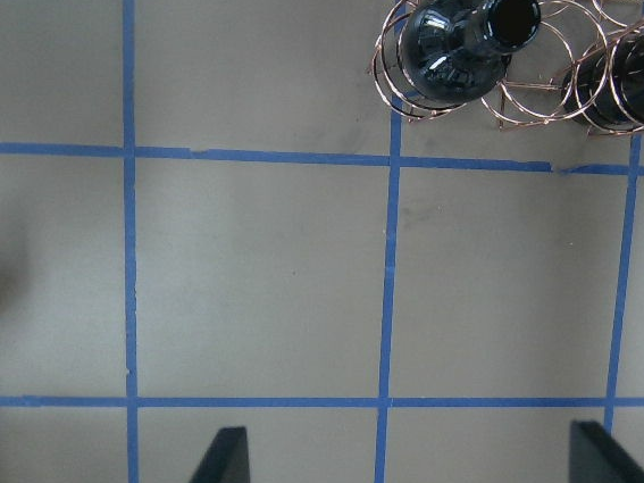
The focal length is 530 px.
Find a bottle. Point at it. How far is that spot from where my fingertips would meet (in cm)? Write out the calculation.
Where the fingertips would meet: pixel (404, 431), depth ≈ 16.0 cm
Bottle: pixel (460, 35), depth ≈ 30.1 cm
Ahead = object depth - fingertip depth = 30.1 - 16.0 = 14.1 cm
Right of the fingertips ≈ 4.2 cm
Down from the fingertips ≈ -17.4 cm
Distance = √(ahead² + right² + down²) = √(14.1² + 4.2² + (-17.4)²) = 22.8 cm
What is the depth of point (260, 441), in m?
0.528
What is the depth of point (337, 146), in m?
0.497
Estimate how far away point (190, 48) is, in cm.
47.6
